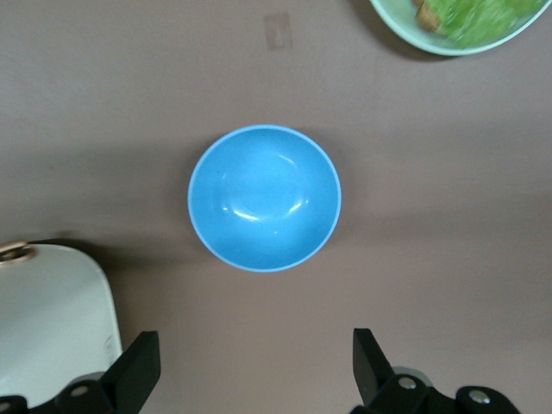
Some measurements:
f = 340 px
Query: how far is the hand from the cream toaster at pixel [52, 320] at the finger tips
Result: Approximately 20.2 cm.
Query: Shift needed to aim at the green plate at pixel [405, 30], excluding any forward motion?
Result: It needs 12.1 cm right and 20.8 cm up.
Query: Moving forward 40 cm along where it's aimed, does the hand stay short of the bright blue bowl at pixel [264, 197]? Reply YES or NO.
Result: NO.
Query: How much do I need to move up or down, in my own frame, to center the gripper on the bright blue bowl at pixel [264, 197]?
Result: 6.0 cm up in the wrist view.
Query: Going 8 cm along the direction the fingers point: short of the green plate at pixel [405, 30] still? Reply YES or NO.
Result: YES.
